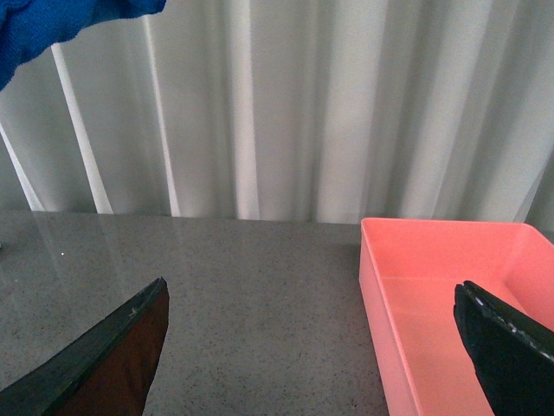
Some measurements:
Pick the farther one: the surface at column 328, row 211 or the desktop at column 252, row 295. The surface at column 328, row 211.
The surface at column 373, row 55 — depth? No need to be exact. About 21 inches.
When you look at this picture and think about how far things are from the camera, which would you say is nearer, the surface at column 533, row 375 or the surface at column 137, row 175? The surface at column 533, row 375.
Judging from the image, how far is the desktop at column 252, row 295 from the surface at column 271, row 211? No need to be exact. About 9 inches.
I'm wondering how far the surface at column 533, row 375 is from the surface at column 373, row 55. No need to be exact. About 22 inches.
